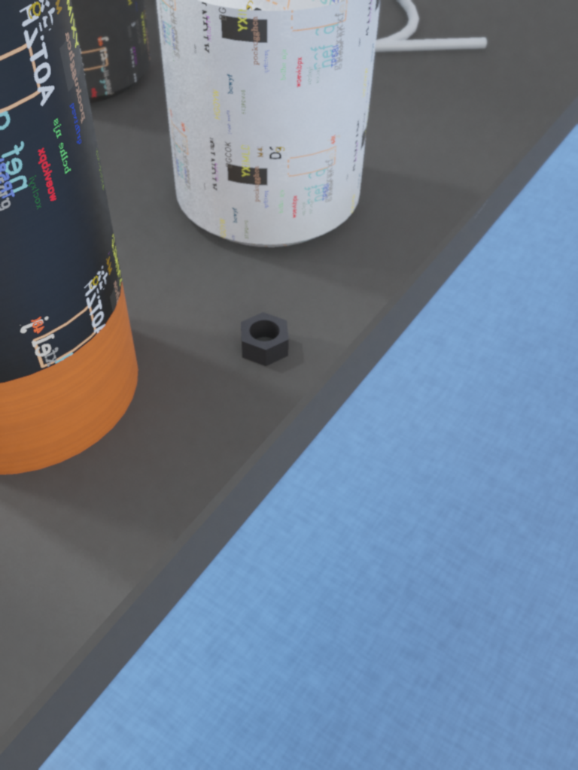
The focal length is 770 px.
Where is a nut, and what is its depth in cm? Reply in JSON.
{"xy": [264, 329], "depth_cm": 27.2}
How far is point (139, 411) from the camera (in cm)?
25.1
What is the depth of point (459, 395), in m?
1.150
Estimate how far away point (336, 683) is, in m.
0.863
